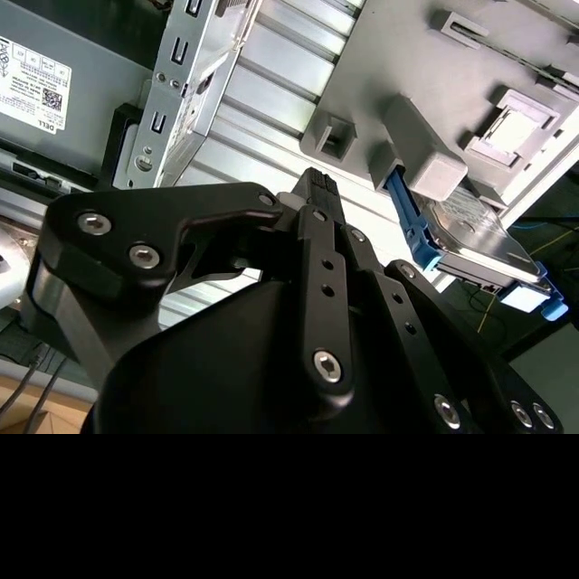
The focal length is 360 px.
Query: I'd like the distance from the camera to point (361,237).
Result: 12.9 centimetres.
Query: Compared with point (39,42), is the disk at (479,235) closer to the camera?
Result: No.
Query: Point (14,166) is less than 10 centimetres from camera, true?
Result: No.
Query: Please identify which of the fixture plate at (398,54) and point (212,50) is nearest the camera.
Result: Point (212,50).
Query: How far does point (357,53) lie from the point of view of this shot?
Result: 31.5 centimetres.
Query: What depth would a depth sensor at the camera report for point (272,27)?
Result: 31.1 centimetres.
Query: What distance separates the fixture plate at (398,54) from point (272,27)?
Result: 11.3 centimetres.
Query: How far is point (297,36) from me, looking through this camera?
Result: 31.4 centimetres.
